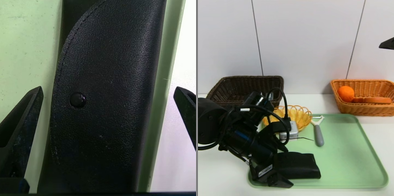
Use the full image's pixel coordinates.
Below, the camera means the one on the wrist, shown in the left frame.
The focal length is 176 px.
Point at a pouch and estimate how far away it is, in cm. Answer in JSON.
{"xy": [101, 109], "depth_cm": 10.6}
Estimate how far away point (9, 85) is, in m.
0.135
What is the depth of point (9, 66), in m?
0.134
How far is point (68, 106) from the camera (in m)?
0.109
